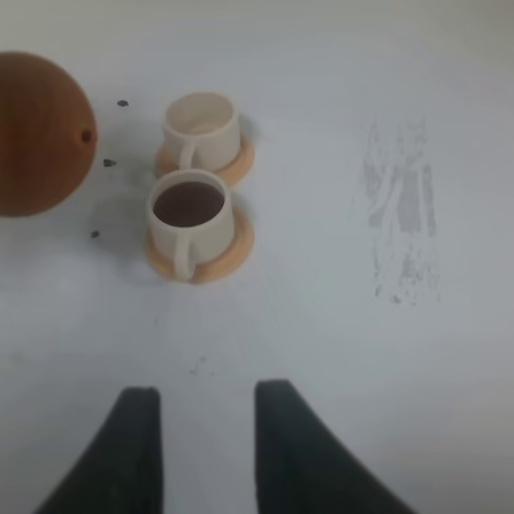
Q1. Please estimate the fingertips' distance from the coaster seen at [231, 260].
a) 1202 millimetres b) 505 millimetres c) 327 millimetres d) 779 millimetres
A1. c

